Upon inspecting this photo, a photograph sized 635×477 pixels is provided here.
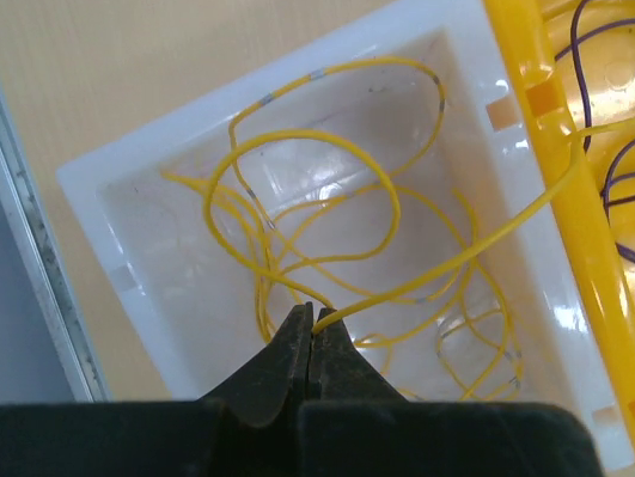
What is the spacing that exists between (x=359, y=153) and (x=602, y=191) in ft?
0.319

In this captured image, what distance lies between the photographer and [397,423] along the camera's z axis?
33 mm

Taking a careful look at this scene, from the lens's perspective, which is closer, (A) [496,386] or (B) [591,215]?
(B) [591,215]

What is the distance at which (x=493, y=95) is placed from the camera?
0.111m

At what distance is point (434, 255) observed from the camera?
19.2 centimetres

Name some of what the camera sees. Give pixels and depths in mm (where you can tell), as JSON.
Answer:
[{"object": "thin yellow wire", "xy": [425, 275]}, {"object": "white plastic bin", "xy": [117, 209], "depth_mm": 131}]

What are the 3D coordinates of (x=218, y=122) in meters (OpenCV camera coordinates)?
(-0.026, -0.031, 0.127)

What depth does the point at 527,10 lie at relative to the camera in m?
0.105

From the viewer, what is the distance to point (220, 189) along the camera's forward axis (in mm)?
195

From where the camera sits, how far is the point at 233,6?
0.622 ft

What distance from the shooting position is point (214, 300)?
206 millimetres

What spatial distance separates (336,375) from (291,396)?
12mm

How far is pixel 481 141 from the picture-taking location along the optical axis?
11.6 centimetres

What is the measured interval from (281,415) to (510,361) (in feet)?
0.506

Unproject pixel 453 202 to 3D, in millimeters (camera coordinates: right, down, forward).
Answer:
(55, -14, 187)

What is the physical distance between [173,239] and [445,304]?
0.388 feet

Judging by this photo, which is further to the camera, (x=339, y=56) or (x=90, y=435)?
(x=339, y=56)

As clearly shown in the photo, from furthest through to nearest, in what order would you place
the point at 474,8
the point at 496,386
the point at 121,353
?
the point at 121,353, the point at 496,386, the point at 474,8
